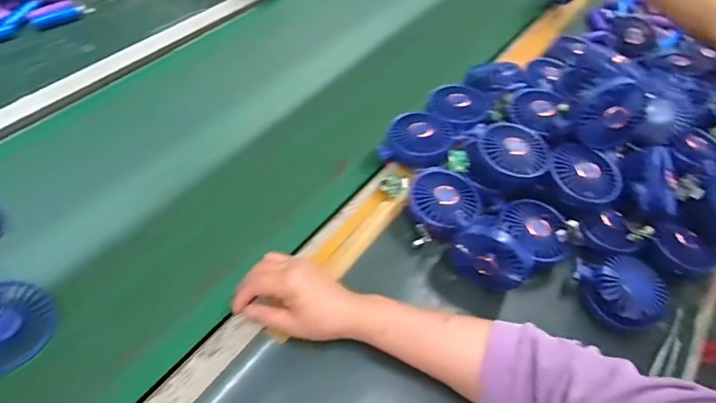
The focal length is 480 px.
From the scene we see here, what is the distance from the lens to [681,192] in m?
0.591

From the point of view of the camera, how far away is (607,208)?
2.015ft

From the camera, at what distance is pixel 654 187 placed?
0.577 metres

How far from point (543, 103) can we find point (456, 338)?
0.345m

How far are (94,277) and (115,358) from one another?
108 mm

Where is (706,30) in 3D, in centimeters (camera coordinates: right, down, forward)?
(55.3, -27.2, 75.8)

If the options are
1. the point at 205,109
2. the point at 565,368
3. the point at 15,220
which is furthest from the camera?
the point at 205,109

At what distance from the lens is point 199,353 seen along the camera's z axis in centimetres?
48.6

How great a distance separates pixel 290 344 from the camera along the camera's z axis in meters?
0.496

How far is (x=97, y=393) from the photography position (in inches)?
22.82

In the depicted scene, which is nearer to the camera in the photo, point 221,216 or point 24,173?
point 24,173

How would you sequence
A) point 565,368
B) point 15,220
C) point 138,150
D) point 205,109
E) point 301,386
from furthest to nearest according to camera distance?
point 205,109 > point 138,150 > point 15,220 > point 301,386 > point 565,368

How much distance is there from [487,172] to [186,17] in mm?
586

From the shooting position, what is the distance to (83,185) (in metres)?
0.638

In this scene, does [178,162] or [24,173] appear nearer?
[24,173]

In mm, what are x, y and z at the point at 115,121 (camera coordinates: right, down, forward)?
(-341, -113, 669)

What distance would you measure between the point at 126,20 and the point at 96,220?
365mm

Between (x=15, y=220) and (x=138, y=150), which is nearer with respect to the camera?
(x=15, y=220)

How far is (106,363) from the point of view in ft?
1.975

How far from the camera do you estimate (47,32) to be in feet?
2.443

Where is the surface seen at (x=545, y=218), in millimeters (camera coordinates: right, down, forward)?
(232, 21, 591)

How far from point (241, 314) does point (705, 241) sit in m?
0.576

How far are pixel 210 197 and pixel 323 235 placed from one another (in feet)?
0.800
